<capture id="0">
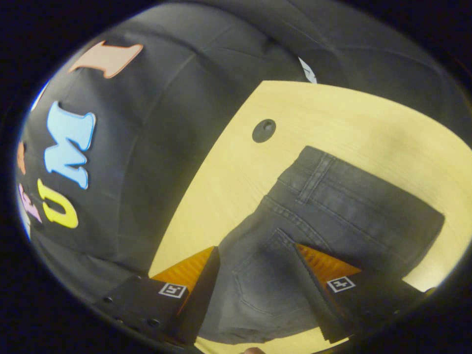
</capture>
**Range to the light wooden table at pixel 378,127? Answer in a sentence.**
I'd say 5.1 in.

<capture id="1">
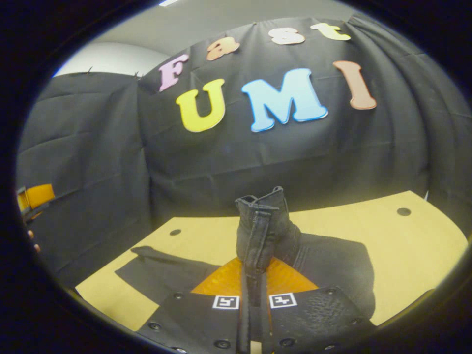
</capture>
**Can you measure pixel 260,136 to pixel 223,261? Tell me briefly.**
Roughly 22.4 in in a straight line.

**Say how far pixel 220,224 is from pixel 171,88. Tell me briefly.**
Estimated: 38.0 in.

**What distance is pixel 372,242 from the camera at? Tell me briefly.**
Approximately 9.3 in.

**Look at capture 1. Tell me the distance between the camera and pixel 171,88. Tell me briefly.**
Roughly 32.4 in from the viewpoint.

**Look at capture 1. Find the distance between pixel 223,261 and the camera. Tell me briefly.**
Roughly 13.9 in.

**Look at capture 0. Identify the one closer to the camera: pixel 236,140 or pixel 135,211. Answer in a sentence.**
I'd say pixel 236,140.

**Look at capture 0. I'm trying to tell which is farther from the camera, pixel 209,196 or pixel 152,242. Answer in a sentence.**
Pixel 152,242 sits farther back.

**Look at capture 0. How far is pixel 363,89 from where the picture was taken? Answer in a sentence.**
Pixel 363,89 sits about 11.6 in away.

